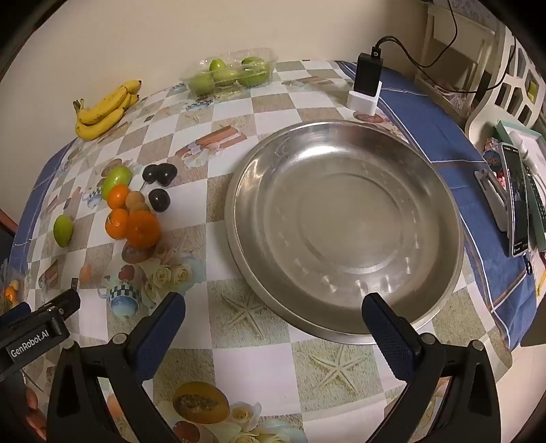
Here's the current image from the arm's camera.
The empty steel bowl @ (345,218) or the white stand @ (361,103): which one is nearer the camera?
the empty steel bowl

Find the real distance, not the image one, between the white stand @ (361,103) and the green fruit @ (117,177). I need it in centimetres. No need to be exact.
around 38 centimetres

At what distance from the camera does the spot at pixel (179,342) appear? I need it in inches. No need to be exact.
around 6 inches

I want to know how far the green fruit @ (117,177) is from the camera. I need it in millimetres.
around 221 millimetres

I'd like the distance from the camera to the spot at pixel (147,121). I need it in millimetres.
around 321 millimetres

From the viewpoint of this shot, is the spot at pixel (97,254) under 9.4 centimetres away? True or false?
false

